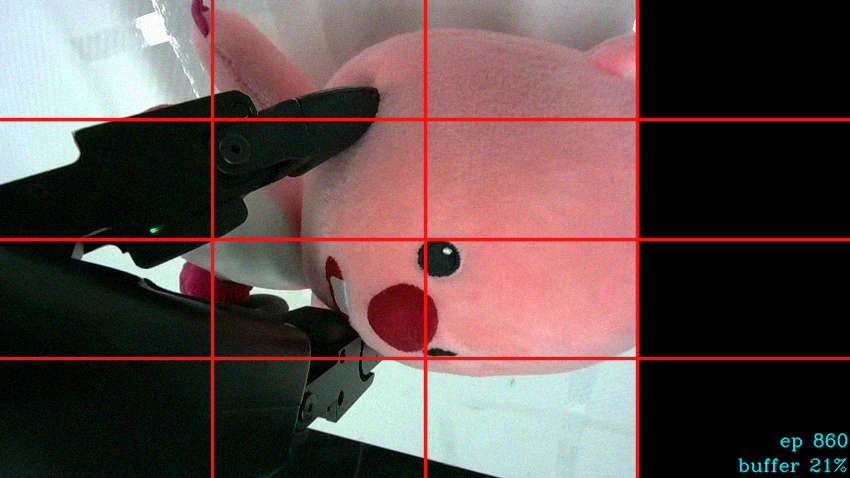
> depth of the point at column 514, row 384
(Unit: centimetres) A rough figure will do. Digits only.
25
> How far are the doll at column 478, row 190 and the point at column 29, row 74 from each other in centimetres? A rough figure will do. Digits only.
27
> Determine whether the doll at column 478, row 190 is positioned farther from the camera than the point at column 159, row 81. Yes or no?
no
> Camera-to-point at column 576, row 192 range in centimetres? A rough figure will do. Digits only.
10
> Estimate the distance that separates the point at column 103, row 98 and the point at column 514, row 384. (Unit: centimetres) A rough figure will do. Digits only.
30
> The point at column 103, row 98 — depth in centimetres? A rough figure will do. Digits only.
23
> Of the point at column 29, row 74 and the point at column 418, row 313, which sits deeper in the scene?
point at column 29, row 74
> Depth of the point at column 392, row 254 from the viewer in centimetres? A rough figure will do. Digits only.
11
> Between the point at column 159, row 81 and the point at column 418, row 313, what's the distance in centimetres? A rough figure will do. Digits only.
18
